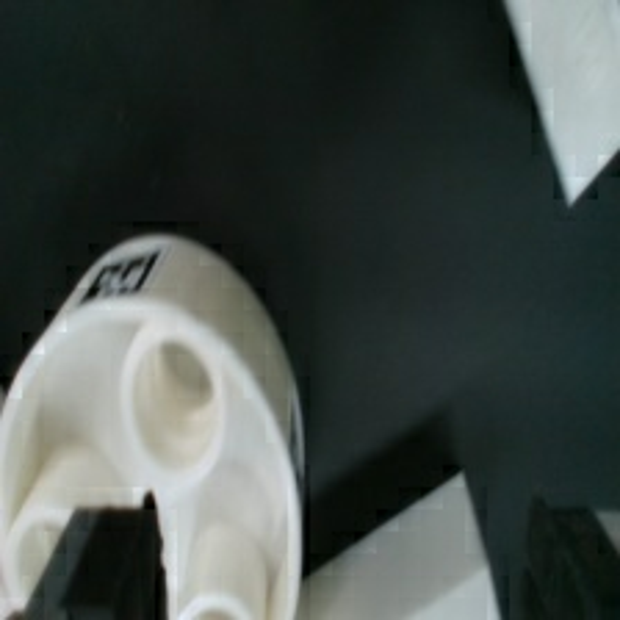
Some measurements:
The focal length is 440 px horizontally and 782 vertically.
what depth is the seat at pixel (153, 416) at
Roughly 145 mm.
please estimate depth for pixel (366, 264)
Close to 155 mm.
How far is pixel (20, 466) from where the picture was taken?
Roughly 135 mm.
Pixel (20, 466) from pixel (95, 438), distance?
approx 21 mm
